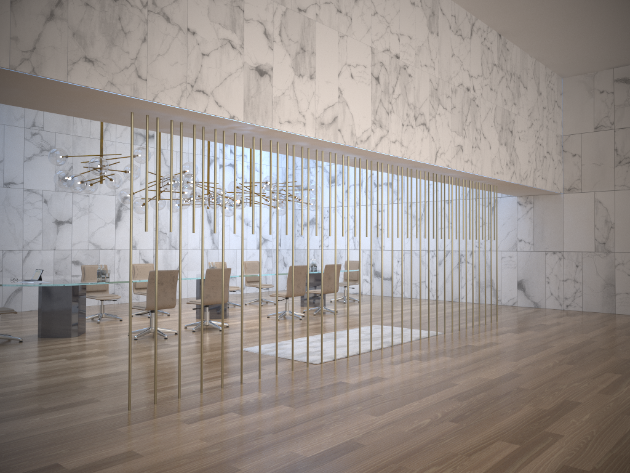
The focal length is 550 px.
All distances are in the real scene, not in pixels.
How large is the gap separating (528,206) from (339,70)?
7701 millimetres

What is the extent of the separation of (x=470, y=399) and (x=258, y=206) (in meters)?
11.7

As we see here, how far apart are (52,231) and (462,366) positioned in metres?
9.17

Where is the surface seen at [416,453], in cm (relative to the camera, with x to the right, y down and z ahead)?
(66, 141, 356)

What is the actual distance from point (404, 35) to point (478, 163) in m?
2.59

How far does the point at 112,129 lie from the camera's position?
495 inches

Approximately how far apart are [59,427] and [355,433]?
7.18 ft

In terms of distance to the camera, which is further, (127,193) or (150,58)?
(127,193)

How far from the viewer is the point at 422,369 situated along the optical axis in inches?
235

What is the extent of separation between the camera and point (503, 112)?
31.0 feet

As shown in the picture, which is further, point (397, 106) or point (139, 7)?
point (397, 106)

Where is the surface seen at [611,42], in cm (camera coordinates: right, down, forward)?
(531, -346, 976)

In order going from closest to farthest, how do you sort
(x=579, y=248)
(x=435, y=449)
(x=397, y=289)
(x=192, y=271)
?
(x=435, y=449)
(x=192, y=271)
(x=579, y=248)
(x=397, y=289)

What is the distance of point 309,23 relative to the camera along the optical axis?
5.75 m

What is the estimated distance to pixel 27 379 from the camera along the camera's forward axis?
5480 millimetres

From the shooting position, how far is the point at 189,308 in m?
11.7

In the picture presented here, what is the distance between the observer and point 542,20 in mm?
8784

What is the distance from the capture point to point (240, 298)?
554 inches

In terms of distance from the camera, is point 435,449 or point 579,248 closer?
point 435,449

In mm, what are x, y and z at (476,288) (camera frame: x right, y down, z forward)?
(3860, 1243, 13040)

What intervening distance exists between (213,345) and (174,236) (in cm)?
695

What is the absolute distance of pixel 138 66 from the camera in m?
4.26

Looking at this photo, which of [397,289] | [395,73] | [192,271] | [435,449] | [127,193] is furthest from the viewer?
[397,289]
